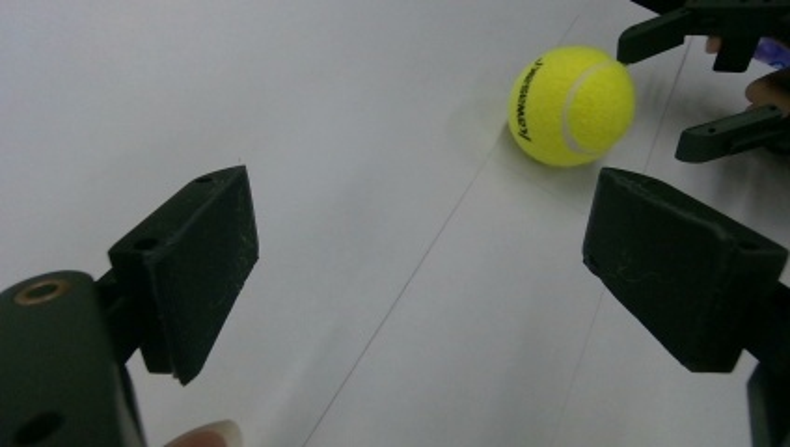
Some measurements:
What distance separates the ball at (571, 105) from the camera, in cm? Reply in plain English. Along the camera's viewing axis, the ball at (571, 105) is 20.5 cm out.
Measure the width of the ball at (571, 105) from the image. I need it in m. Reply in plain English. The ball at (571, 105) has a width of 0.064 m.
